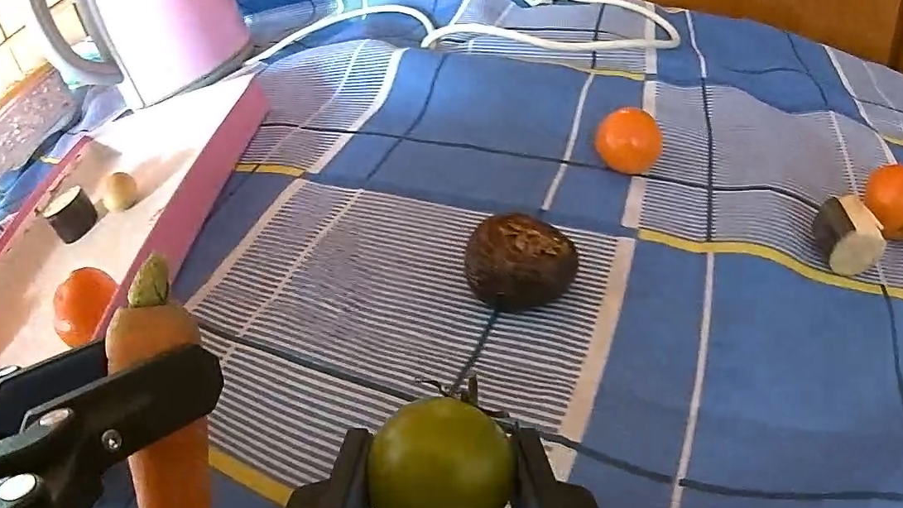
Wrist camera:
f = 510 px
Q: Cutting a taut straight cable from the camera to each object, which object, the dark round fruit seen at (522, 261) or the green tomato seen at (439, 462), gets the shorter cable?
A: The green tomato.
Q: Suppose someone stood far beyond both objects, looking straight back toward the camera. Which would be farther from them, the green tomato seen at (439, 462) or the dark round fruit seen at (522, 261)?
A: The green tomato.
